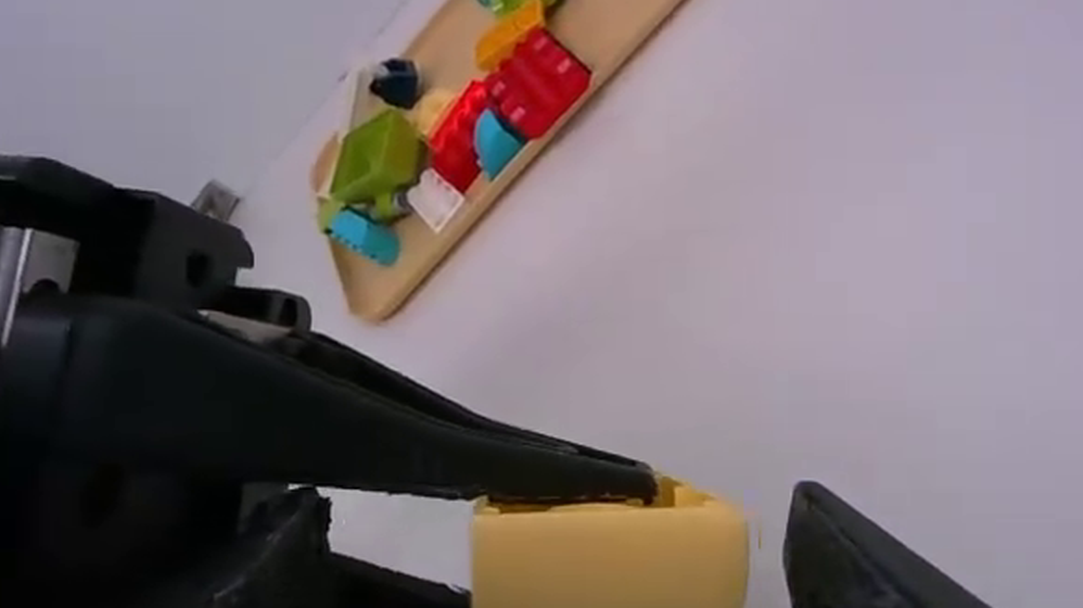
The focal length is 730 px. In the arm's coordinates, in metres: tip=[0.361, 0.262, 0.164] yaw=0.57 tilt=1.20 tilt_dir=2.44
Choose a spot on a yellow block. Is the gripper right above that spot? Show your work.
Yellow block: at (607, 575)
Spot straight below the gripper: (558, 527)
Error right in the image ≈ 0.007 m
Error up in the image ≈ -0.007 m
Image right, in the arm's axes = (cos(yaw), sin(yaw)) = (cos(0.57), sin(0.57)) = (0.842, 0.540)
Image up, in the arm's axes = (-sin(yaw), cos(yaw)) = (-0.540, 0.842)
Move = error right × image right + error up × image up = 0.007 × (0.842, 0.540) + (-0.007) × (-0.540, 0.842) = (0.010, -0.002) m
Goal = tip + move = (0.361, 0.262) + (0.010, -0.002) = (0.371, 0.260) m
Length of the move = √(0.010² + (-0.002)²) = 0.010 m
Lined up (within 0.02 m)? 0.010 < 0.02, so yes
